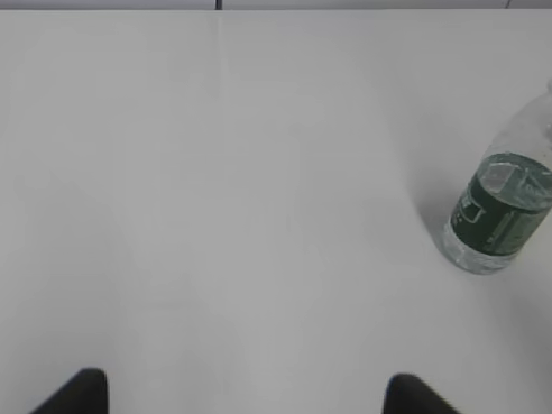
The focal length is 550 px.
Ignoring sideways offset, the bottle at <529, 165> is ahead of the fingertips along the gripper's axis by 26.1 cm.
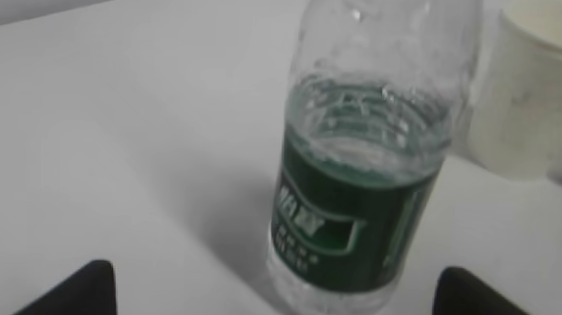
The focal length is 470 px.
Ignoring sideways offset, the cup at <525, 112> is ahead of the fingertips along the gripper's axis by 14.7 cm.
